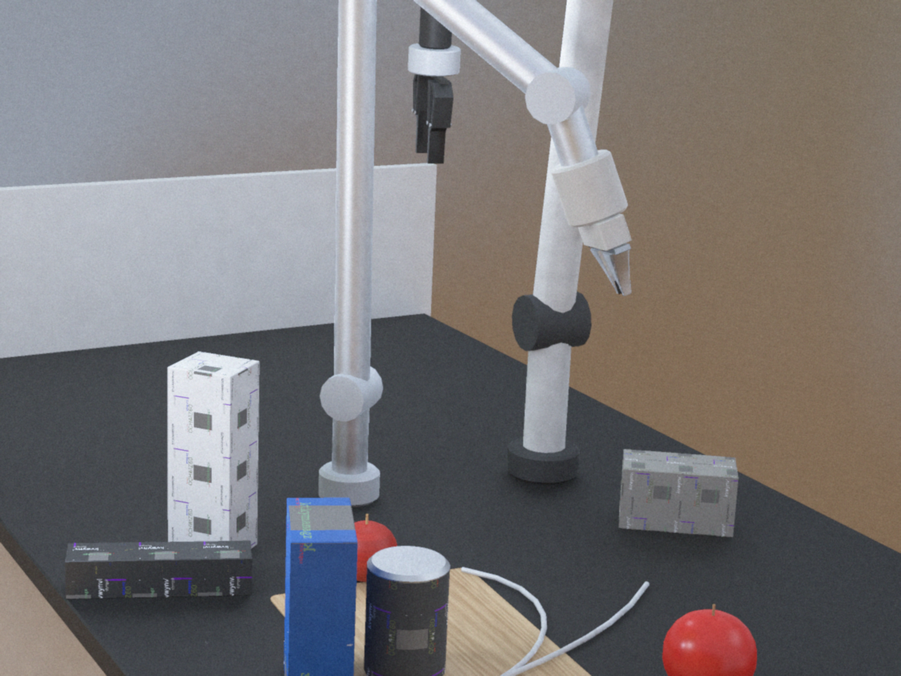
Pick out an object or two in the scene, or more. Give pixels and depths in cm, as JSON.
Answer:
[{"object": "box", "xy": [678, 493], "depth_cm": 191.8}]

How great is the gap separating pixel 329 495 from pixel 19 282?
72.3 cm

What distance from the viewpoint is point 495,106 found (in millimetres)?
4454

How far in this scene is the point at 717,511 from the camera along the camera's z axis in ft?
6.295

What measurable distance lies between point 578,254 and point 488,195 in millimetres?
2536

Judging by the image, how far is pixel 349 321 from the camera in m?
1.917

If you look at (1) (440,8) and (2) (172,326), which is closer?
(1) (440,8)

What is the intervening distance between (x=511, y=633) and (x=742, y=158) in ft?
8.492

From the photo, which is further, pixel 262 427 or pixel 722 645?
pixel 262 427

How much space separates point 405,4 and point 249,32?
0.565m

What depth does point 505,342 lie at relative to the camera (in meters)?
4.583

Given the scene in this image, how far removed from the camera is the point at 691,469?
1.923 m

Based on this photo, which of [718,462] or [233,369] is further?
[718,462]

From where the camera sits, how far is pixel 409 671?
153.1 centimetres

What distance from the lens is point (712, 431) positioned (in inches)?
167.85

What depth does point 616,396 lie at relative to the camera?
4.410 metres

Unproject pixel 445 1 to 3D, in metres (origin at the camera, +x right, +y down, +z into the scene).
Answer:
(-0.005, -0.346, 1.781)

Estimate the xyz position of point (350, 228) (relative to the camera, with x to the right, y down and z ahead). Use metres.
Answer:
(-0.109, -0.119, 1.889)
